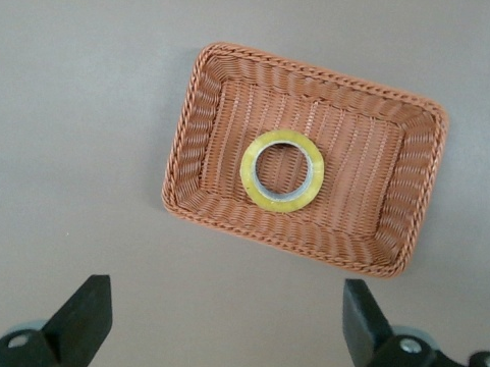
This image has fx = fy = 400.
Q1. Someone mistakenly called the smaller of these two the bigger one. Which did they call bigger, the brown basket at (379, 136) or the tape?
A1. the tape

Q2. Which half of the picture (right or left) would you mask so that the part of the brown basket at (379, 136) stays visible?
A2. left

Q3. At the same range, which of the brown basket at (379, 136) or the tape would return more points to a depth camera?
A3. the brown basket

